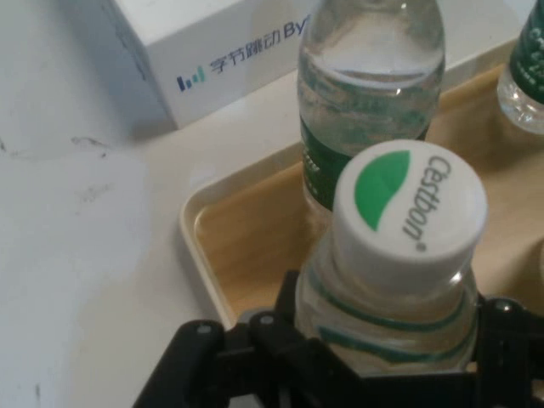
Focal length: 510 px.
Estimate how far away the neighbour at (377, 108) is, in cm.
20.4
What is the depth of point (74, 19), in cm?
39.2
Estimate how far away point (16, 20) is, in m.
0.39
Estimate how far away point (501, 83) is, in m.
0.33
